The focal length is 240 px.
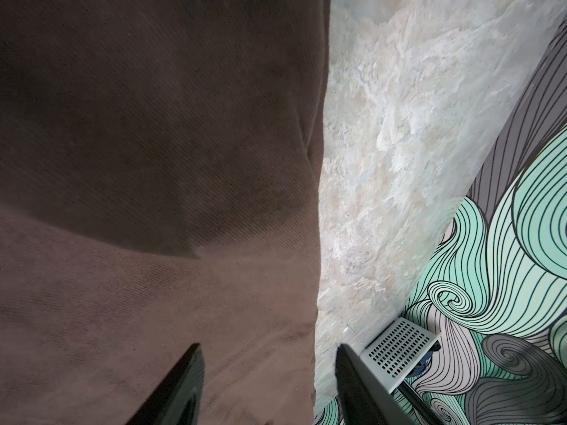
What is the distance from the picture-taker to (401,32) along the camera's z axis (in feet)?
0.523

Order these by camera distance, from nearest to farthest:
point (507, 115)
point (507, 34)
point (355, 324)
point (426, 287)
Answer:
point (507, 34)
point (507, 115)
point (355, 324)
point (426, 287)

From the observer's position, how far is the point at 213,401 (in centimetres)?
24.7

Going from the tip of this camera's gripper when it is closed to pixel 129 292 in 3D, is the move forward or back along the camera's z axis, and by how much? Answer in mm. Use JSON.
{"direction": "forward", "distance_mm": 32}

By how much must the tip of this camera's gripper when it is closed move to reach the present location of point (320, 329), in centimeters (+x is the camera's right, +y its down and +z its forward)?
(6.2, 11.4, 27.1)

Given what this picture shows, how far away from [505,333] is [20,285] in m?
0.818

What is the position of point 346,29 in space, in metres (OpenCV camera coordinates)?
(0.033, -0.091, 0.132)

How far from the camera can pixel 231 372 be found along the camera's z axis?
0.242 meters

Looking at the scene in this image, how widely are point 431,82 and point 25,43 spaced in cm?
25.3

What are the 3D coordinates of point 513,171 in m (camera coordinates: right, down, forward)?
(0.405, -0.066, 0.449)

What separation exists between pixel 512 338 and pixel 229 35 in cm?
78.9

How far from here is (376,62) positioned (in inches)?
6.26

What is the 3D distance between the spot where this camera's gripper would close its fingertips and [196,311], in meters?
0.092

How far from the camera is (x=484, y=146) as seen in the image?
1.333 ft

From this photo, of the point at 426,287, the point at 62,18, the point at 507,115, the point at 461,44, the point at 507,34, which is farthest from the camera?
the point at 426,287

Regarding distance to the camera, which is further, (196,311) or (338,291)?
(338,291)

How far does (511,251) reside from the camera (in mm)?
502

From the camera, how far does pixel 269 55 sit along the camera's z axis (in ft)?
0.296

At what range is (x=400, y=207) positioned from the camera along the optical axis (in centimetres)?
31.2

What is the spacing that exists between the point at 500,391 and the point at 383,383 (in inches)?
11.98

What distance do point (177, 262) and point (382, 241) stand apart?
281mm

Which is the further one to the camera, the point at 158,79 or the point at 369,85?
the point at 369,85

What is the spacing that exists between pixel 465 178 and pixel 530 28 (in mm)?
204

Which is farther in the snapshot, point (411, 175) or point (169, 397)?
point (411, 175)

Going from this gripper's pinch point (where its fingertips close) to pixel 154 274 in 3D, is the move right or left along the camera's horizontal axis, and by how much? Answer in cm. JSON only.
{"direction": "left", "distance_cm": 6.6}

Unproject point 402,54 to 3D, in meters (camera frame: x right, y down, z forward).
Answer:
(0.080, -0.101, 0.171)

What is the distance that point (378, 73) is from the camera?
165 millimetres
